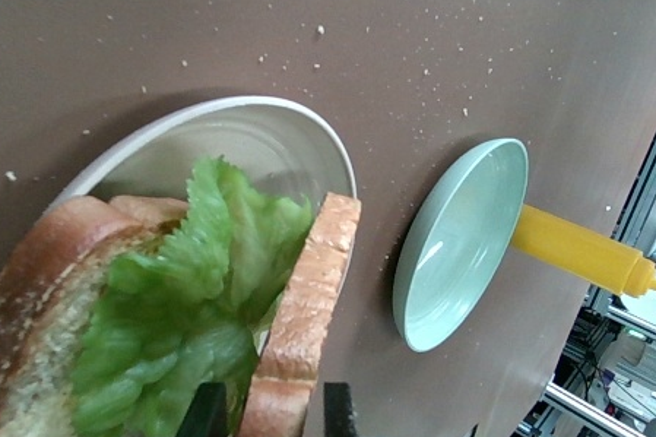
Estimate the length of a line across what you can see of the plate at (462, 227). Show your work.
Physical span ≈ 19.0 cm
Edges: (406, 342), (508, 138)
Span in pixels = √((508 - 406)² + (342 - 138)²) = 228 px
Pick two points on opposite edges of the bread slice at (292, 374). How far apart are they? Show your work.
Physical span ≈ 1.6 cm
Edges: (259, 365), (316, 382)
Span in pixels = √((316 - 259)² + (382 - 365)²) = 59 px
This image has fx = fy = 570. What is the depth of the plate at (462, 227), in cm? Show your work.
Distance = focal length · physical span / span in pixels = 570 · 19.0 / 228 = 47.5 cm
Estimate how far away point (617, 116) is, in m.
0.888
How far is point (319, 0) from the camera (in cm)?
26.9
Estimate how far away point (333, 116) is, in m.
0.312
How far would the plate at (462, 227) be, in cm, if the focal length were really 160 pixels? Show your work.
Distance = focal length · physical span / span in pixels = 160 · 19.0 / 228 = 13.3 cm
